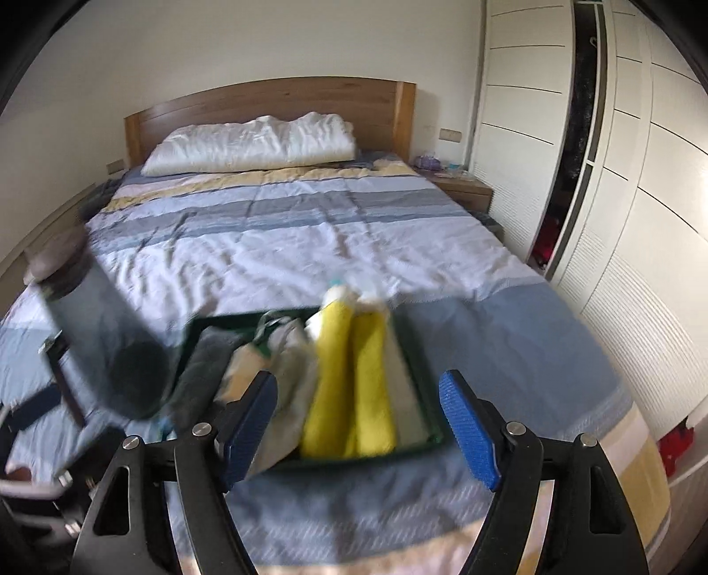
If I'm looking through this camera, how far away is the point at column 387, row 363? Somewhere near 0.310m.
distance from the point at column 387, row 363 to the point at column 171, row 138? 1.534m or so.
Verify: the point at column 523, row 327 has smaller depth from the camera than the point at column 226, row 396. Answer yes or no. no
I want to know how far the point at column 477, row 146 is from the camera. Around 1.543m.
